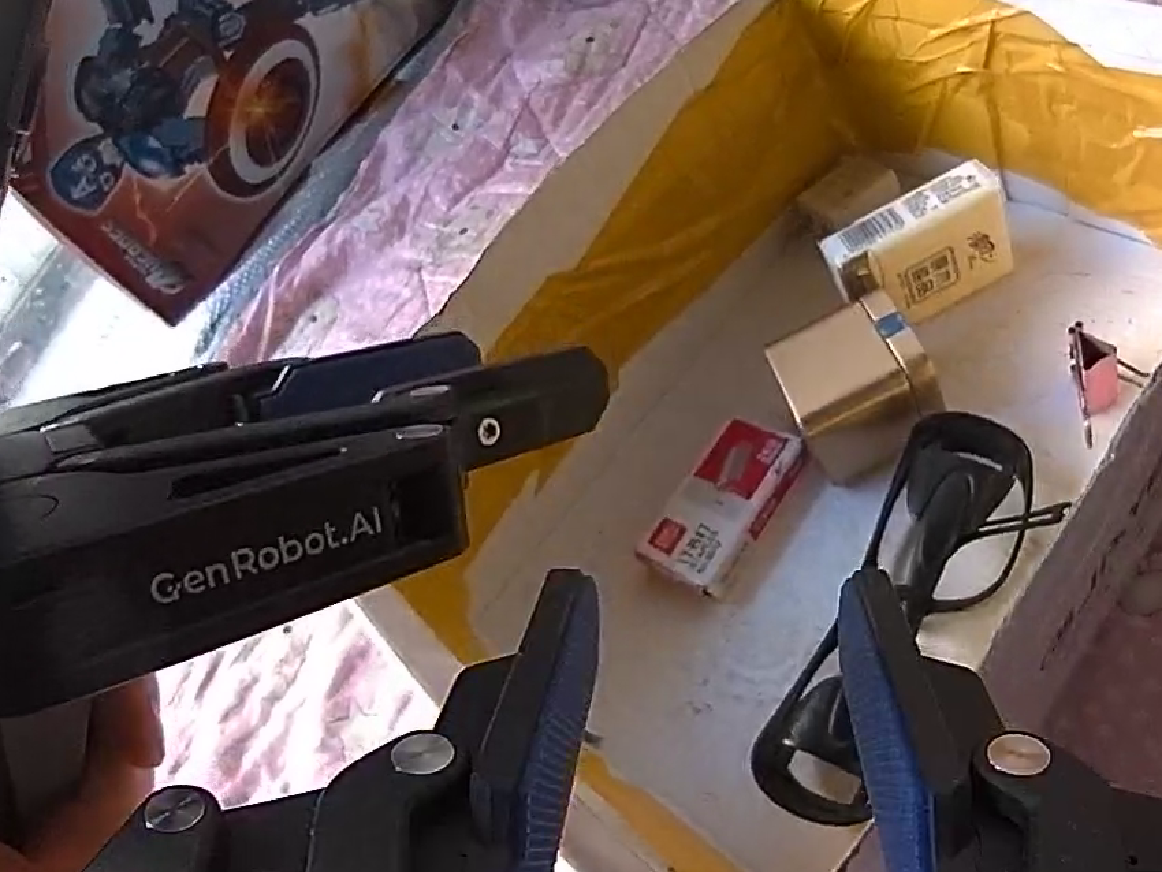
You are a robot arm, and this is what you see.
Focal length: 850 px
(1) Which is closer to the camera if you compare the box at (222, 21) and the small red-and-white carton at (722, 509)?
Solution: The small red-and-white carton.
